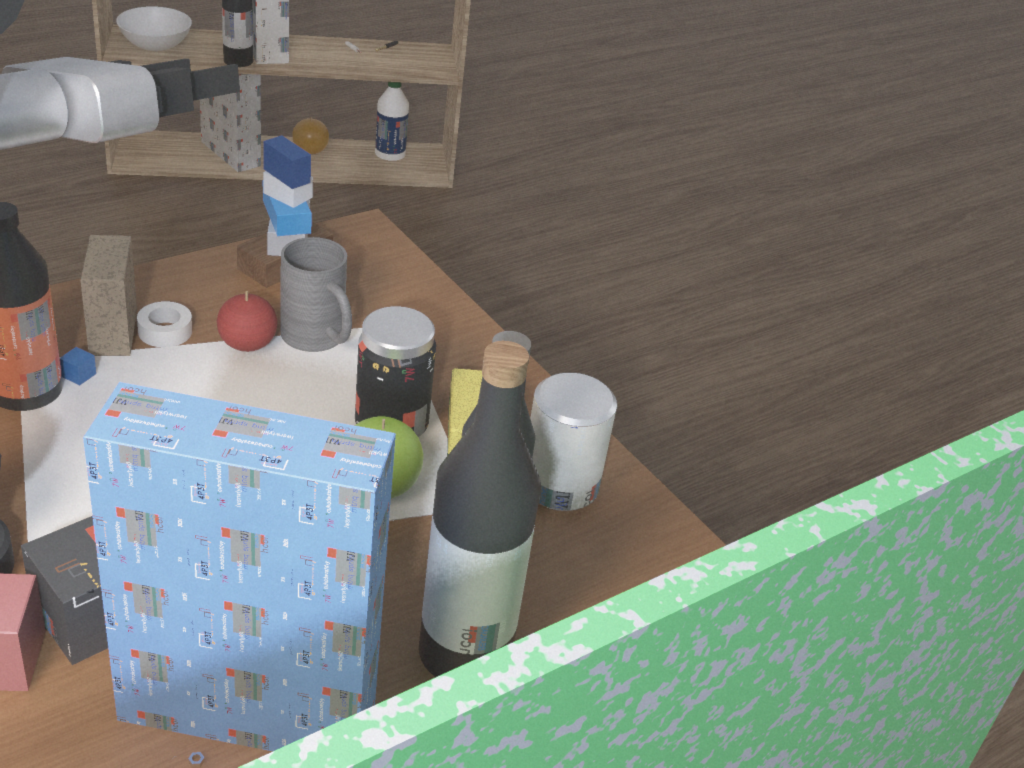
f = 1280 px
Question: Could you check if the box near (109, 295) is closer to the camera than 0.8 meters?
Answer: no

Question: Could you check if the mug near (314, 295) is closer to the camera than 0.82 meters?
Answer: no

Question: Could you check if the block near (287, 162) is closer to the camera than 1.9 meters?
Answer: yes

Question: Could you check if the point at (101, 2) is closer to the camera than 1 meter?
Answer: no

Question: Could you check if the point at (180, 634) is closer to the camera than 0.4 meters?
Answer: no

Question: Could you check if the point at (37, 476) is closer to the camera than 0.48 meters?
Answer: no

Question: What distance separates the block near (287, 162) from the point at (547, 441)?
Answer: roughly 0.44 meters

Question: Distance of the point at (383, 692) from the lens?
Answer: roughly 1.00 meters

